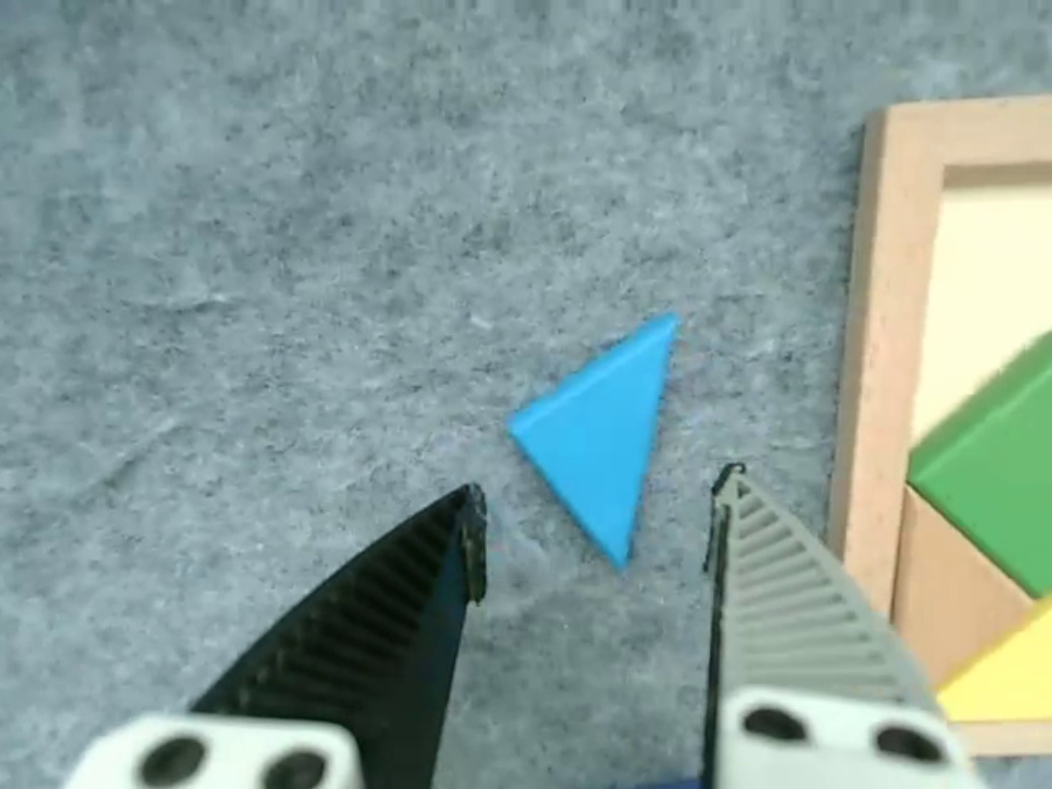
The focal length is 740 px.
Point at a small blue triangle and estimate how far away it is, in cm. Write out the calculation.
Location: (585, 434)
Endpoints: (517, 413), (651, 441)
Size in pixels = sqrt((651 - 517)^2 + (441 - 413)^2) = 137 px
True size ≈ 2.3 cm
Depth = focal length * true size / size in pixels = 740 * 2.3 / 137 = 12.4 cm
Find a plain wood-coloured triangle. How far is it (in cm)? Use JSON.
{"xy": [959, 604], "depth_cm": 13.2}
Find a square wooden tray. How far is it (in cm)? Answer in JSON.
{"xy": [950, 263], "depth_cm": 12.3}
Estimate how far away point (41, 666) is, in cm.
15.6
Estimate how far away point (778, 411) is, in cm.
13.3
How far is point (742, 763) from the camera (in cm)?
6.6
